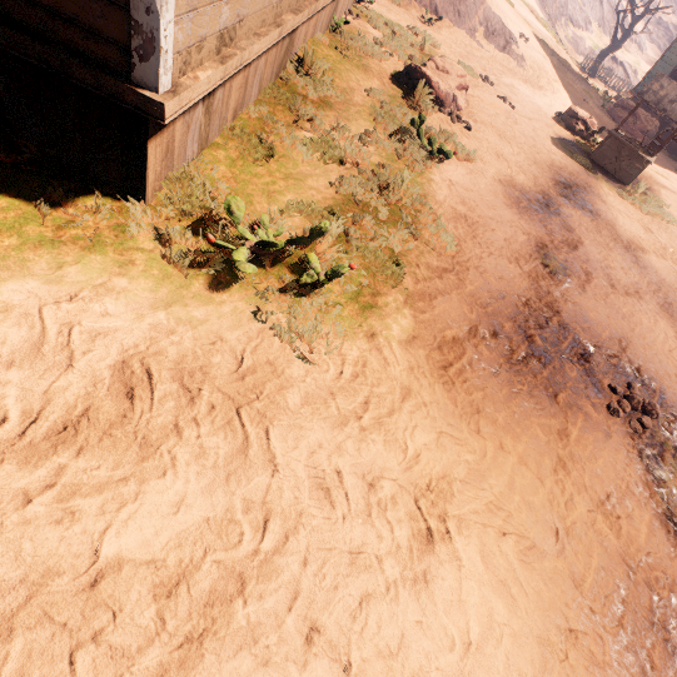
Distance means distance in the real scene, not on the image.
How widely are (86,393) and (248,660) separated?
1718mm

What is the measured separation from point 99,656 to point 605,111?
25751mm

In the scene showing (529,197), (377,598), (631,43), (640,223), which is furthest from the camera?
(631,43)

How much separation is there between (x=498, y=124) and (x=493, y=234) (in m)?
5.91

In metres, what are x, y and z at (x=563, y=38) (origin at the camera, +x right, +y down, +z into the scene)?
(19.32, -25.54, 34.30)

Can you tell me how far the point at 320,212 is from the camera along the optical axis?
4.46 meters

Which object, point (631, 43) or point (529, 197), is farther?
point (631, 43)

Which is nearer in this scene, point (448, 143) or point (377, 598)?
point (377, 598)

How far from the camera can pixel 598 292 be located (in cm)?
619

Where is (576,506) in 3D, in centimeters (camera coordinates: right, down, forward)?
(205, 145, 326)

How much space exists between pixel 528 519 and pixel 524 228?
517cm

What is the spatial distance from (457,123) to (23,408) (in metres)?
9.32

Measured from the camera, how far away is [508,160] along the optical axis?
855 centimetres

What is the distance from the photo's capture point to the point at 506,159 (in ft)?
28.0

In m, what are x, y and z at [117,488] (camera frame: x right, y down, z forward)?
(-1.19, 0.82, 2.20)

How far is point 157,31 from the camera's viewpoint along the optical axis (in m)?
2.59

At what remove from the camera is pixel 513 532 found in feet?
9.44

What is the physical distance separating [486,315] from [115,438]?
12.6 ft

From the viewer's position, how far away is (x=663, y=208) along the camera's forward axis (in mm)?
10922

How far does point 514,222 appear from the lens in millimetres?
6654

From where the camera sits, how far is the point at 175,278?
10.7 ft

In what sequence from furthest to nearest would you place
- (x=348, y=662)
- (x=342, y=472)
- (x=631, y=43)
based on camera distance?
(x=631, y=43) > (x=342, y=472) > (x=348, y=662)

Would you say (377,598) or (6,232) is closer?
(377,598)
